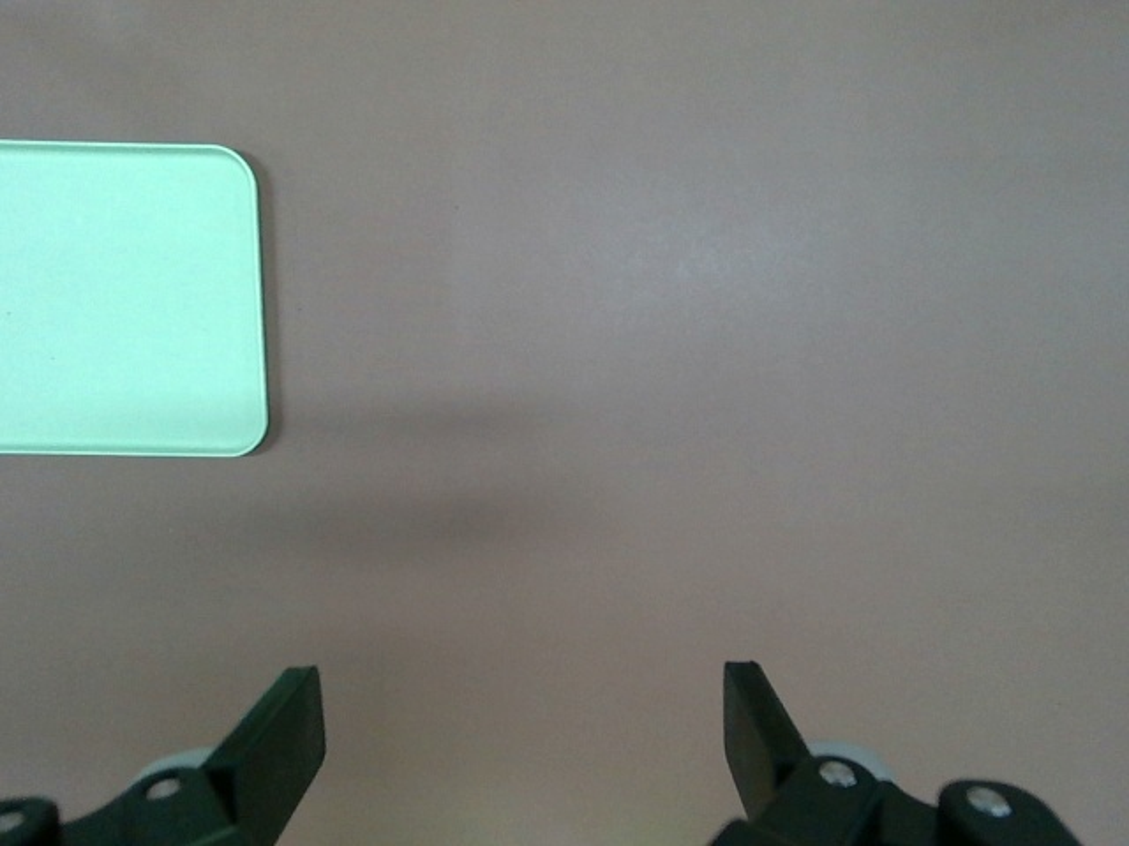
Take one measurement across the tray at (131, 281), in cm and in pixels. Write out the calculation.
Real size ~ 26.7 cm
Edges: (134, 145), (134, 453)
Size in pixels = 453 - 145 = 308 px
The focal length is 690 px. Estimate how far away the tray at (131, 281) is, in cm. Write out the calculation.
Distance = focal length * real size / size in pixels = 690 * 26.7 / 308 = 59.8 cm
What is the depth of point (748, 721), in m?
0.125
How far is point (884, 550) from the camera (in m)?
0.623
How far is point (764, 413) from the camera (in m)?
0.605
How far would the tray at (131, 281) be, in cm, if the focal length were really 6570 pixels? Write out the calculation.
Distance = focal length * real size / size in pixels = 6570 * 26.7 / 308 = 569.5 cm
